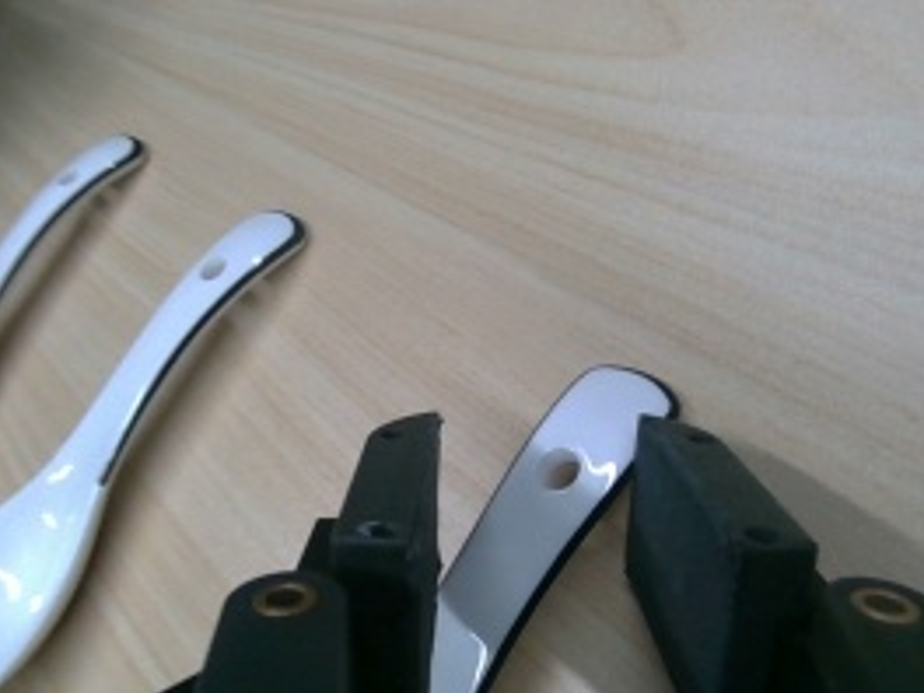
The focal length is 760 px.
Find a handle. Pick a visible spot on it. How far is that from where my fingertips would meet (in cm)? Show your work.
Where the fingertips would meet: pixel (521, 464), depth: about 11.2 cm
Handle: pixel (264, 239), depth: about 16.3 cm
Forward = object depth - fingertip depth = 16.3 - 11.2 = 5.1 cm
Right of the fingertips: about -5.1 cm
Down from the fingertips: about -4.5 cm
Total distance = sqrt(forward^2 + right^2 + down^2) = sqrt(5.1^2 + (-5.1)^2 + (-4.5)^2) = 8.5 cm
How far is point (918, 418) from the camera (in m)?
0.098
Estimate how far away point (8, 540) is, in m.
0.163
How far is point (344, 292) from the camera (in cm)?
15.6
